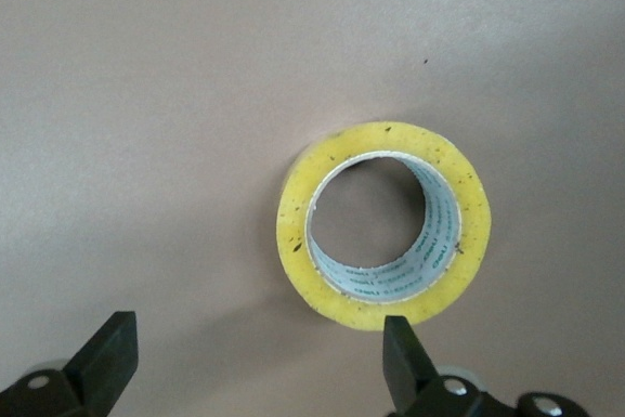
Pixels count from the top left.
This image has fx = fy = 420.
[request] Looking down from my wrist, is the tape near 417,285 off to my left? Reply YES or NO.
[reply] NO
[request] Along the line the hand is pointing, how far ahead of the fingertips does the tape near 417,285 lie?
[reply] 6.4 cm
